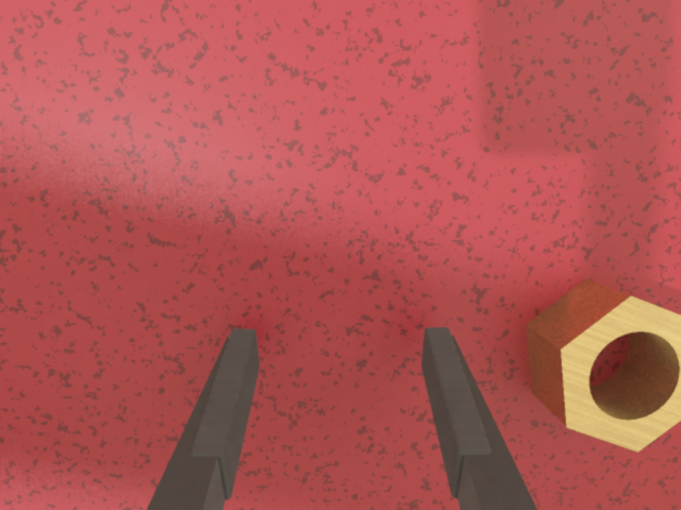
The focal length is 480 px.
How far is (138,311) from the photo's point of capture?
112mm

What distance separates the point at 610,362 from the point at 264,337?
88 millimetres

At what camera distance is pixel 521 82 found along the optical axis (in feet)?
0.356

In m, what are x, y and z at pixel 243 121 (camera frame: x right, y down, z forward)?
(-0.022, -0.030, 0.106)

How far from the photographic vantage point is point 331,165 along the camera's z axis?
0.109 metres

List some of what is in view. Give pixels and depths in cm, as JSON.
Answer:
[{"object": "nut", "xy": [631, 389], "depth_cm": 11.6}]

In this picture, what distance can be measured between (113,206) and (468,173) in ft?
0.268

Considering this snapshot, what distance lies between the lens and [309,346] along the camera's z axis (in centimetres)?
11.6

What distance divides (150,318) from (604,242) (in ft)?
0.364

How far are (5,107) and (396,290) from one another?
0.312 ft

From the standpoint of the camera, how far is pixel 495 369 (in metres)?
0.120

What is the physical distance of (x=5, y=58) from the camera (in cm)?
10.1

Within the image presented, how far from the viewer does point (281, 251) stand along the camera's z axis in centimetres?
11.2

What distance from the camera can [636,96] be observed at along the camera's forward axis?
0.111 metres

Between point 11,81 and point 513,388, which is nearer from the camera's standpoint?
point 11,81

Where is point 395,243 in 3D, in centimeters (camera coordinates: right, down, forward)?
(1.3, -0.3, 11.3)
